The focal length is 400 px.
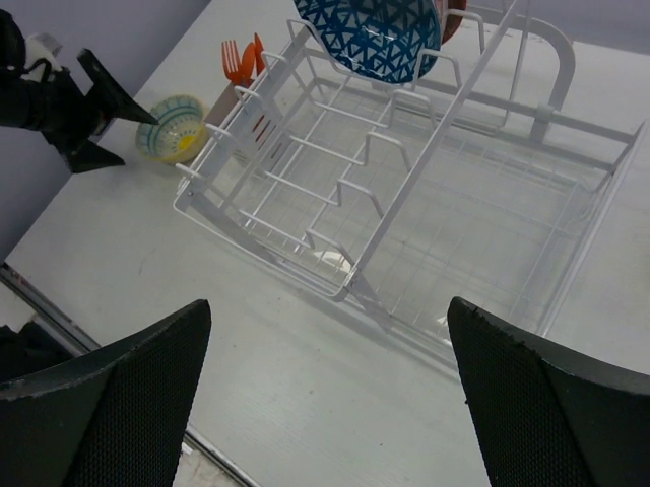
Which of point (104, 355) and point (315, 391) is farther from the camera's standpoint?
point (315, 391)

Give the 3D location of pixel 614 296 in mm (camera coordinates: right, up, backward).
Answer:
(301, -50, -421)

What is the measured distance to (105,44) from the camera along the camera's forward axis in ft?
2.34

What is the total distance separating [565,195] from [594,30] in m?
0.26

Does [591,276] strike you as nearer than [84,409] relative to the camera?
No

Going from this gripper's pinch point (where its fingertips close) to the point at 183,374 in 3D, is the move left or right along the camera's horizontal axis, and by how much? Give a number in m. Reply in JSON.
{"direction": "left", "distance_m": 0.044}

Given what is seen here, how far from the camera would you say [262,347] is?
19.71 inches

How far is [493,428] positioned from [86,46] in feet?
2.80

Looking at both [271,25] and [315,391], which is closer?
[315,391]

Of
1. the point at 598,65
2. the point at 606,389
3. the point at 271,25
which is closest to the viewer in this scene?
the point at 606,389

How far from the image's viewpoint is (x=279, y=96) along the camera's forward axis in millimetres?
647

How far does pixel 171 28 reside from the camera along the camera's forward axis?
31.71 inches

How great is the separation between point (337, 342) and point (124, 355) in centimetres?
40.1

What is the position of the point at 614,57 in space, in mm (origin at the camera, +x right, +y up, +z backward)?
(374, 255, -523)

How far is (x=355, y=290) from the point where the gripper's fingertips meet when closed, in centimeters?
11.7

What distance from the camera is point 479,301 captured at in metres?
0.46

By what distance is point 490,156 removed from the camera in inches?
20.26

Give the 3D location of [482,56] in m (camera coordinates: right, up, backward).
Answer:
(0.107, 0.138, -0.282)

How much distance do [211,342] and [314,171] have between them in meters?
0.27

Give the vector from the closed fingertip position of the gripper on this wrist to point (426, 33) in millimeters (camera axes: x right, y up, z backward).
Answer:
(71, 179, -145)

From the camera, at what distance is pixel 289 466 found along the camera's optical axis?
17.38 inches

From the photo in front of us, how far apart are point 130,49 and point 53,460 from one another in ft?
2.87

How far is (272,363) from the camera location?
0.49 m

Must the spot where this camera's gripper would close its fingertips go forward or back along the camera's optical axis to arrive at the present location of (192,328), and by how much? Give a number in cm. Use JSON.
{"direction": "back", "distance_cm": 2.0}

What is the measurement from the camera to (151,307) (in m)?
0.56

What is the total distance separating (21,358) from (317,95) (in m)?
0.54

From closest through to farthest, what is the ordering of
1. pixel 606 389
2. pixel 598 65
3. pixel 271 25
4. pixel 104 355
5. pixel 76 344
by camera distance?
pixel 606 389
pixel 104 355
pixel 598 65
pixel 76 344
pixel 271 25
